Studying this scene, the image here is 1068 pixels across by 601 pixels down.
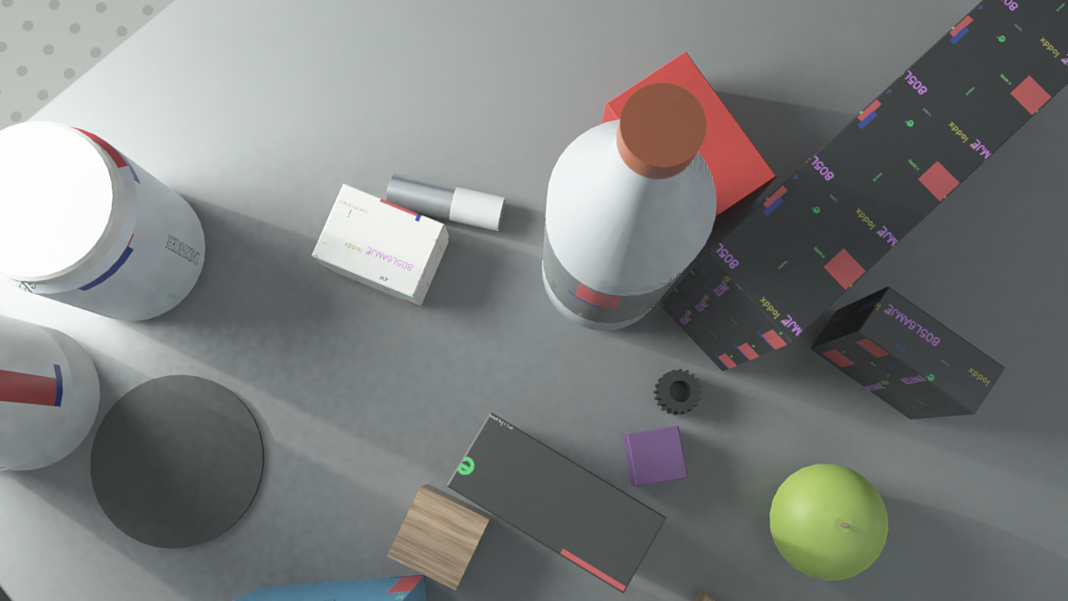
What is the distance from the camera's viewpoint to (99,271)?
1.794 ft

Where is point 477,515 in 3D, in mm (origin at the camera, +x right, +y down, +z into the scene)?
(-31, 120, 611)

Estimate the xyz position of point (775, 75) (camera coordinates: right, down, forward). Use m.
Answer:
(0.153, -0.143, 0.691)

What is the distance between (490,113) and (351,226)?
0.401ft

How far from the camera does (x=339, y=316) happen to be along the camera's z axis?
66.9 centimetres

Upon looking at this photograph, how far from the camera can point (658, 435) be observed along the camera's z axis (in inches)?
24.78

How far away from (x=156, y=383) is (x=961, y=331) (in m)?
0.49

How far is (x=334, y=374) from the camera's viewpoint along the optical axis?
664mm

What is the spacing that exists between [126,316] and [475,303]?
20.6cm

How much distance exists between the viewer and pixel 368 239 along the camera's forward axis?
0.63 metres

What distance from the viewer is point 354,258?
629 mm

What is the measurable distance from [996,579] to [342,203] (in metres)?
0.45

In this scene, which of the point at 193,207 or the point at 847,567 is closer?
the point at 847,567

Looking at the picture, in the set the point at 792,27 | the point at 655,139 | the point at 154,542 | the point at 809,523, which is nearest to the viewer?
the point at 655,139

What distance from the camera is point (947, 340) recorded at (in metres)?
0.57

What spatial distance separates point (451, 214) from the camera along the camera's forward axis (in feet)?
2.17

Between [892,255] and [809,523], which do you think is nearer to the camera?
[809,523]
